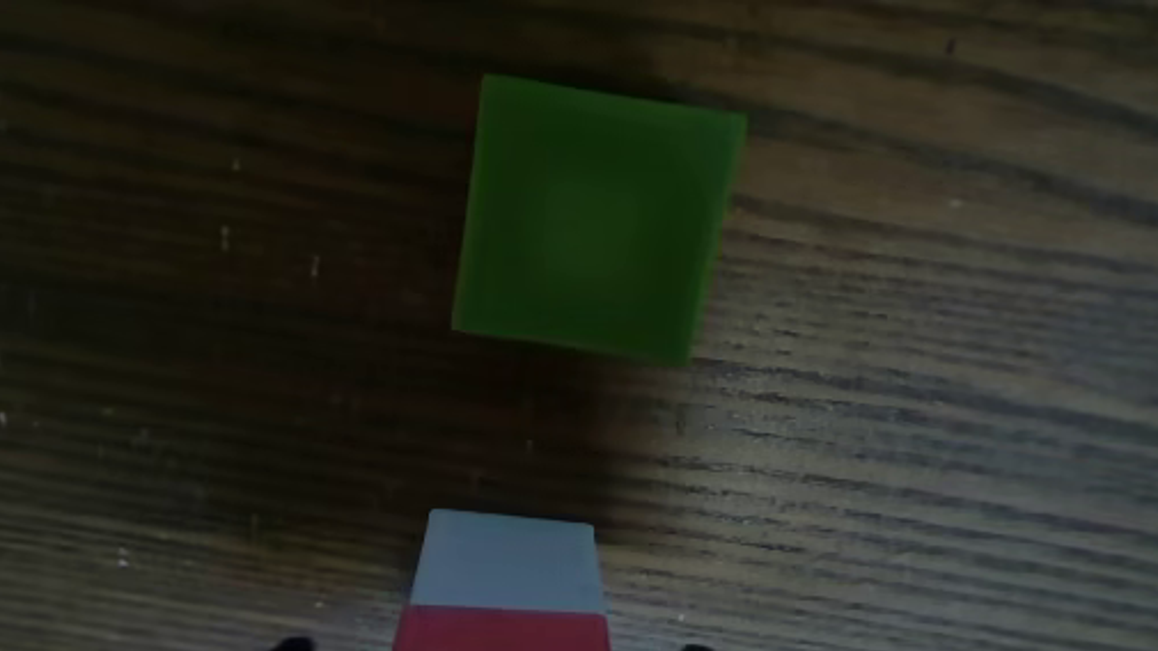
How wide is the green cube, for grasping purposes? 2.6cm
Let me know the depth of the green cube. 7.3cm
